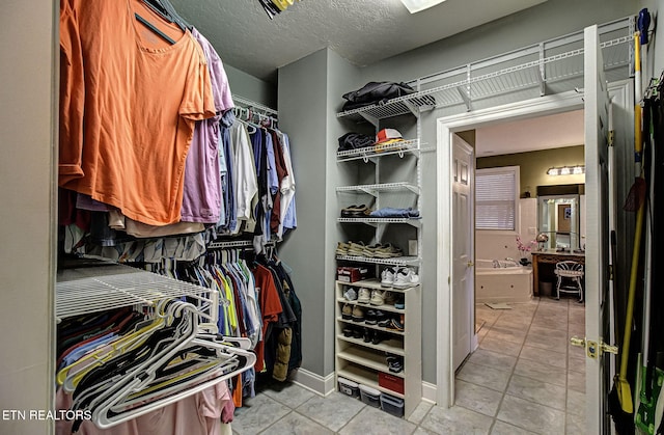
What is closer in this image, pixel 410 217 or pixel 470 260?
pixel 410 217

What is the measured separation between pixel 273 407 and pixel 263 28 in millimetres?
2686

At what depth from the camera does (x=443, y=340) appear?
224 centimetres

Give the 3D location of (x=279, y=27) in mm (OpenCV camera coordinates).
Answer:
(-367, -1329, 2160)

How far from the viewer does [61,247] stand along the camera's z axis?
4.11ft

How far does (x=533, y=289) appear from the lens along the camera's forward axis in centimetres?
563

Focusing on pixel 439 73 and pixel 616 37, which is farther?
pixel 439 73

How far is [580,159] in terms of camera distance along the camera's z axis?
5477mm

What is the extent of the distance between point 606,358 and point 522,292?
170 inches

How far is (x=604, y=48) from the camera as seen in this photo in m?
1.70

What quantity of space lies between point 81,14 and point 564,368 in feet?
13.4

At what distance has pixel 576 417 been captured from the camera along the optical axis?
83.0 inches

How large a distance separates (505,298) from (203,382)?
214 inches

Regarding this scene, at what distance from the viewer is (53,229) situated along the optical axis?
0.51 meters

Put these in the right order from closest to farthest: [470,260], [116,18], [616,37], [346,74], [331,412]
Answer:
[116,18], [616,37], [331,412], [346,74], [470,260]

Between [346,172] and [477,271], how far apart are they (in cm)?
377

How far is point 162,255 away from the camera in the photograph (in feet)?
5.39

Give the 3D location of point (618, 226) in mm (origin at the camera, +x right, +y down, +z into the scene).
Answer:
(1526, 50, 1641)

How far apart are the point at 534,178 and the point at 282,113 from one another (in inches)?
212

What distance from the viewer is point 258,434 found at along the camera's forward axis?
1.92 m

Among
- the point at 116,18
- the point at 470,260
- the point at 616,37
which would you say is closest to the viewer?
the point at 116,18

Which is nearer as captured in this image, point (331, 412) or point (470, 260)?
point (331, 412)

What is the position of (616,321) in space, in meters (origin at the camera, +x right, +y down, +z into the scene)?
(1.43, 0.52, 1.55)
